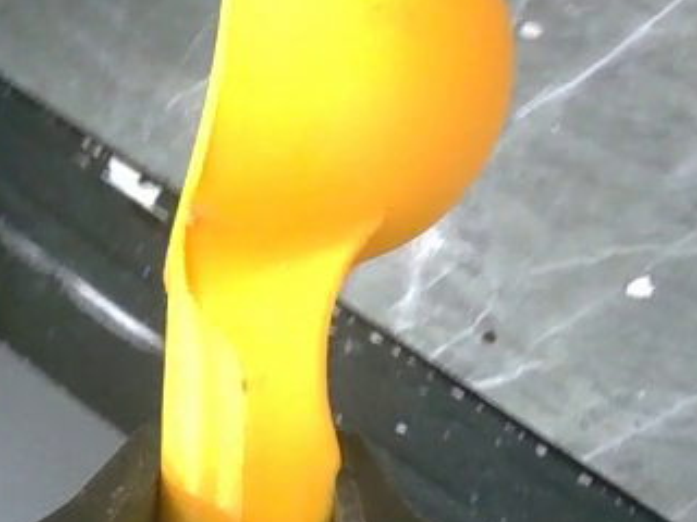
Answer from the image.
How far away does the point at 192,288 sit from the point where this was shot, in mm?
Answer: ~120 mm
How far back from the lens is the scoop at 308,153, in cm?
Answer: ~11.7 cm
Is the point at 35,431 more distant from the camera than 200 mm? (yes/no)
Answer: yes
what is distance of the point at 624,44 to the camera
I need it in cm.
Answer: ~35.9 cm
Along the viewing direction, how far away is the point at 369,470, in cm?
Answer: ~11.7 cm
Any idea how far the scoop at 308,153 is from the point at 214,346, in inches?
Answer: ~1.1 in
